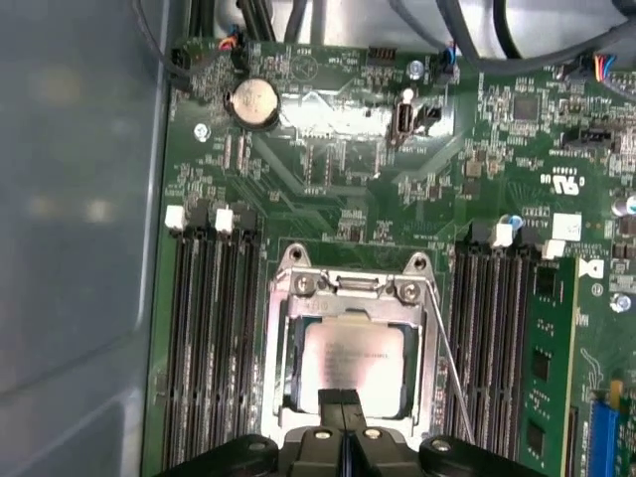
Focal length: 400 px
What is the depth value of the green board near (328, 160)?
I'd say 7.0 inches.
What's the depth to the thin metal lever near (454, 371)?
6.9 inches.
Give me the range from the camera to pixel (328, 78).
I'd say 7.0 inches.
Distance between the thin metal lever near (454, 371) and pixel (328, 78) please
It's about 5.7 inches.
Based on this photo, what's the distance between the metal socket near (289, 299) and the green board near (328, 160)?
My estimate is 2.5 inches.
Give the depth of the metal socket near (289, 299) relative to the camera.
I'd say 6.7 inches.
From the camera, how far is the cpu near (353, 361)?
It's 6.7 inches away.
